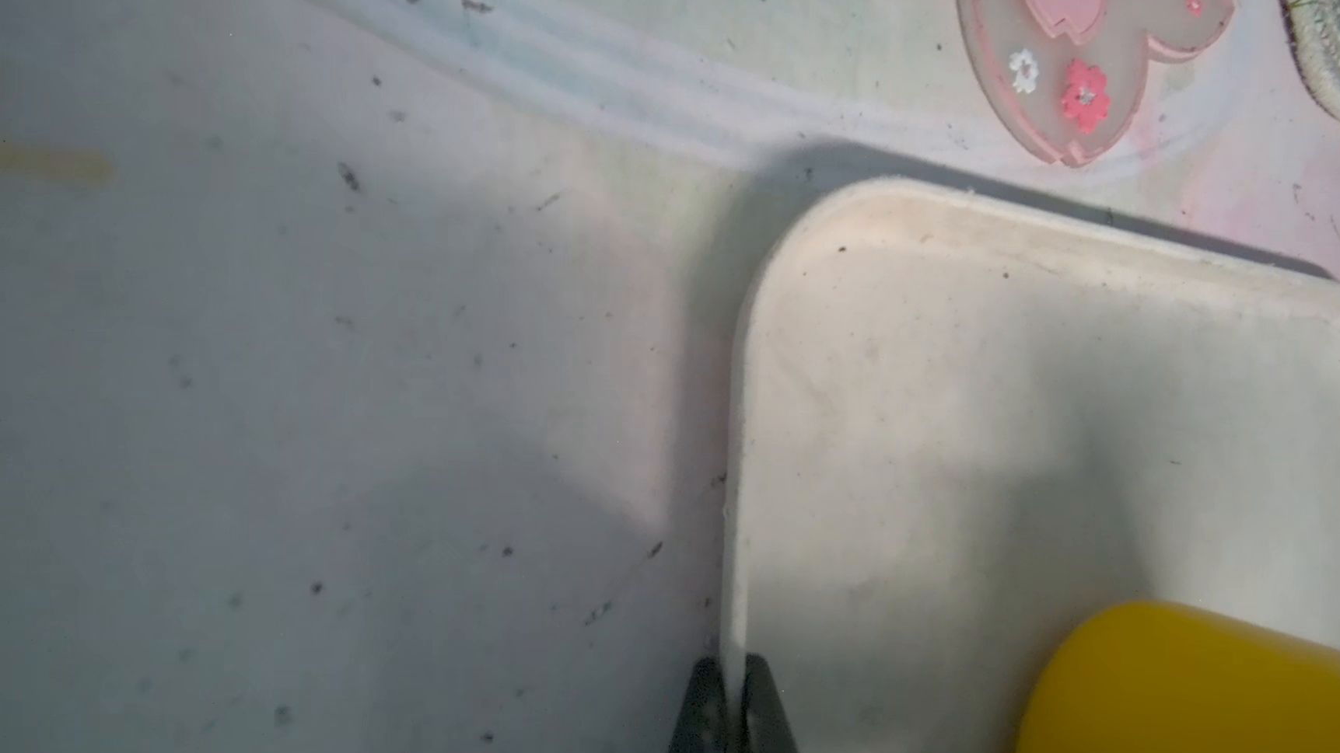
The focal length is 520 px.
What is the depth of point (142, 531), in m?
0.067
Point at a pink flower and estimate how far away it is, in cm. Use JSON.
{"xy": [1086, 103], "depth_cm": 14.5}
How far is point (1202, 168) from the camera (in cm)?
17.1
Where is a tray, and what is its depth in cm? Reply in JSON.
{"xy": [1054, 417], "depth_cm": 13.5}
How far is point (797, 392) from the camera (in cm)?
10.4
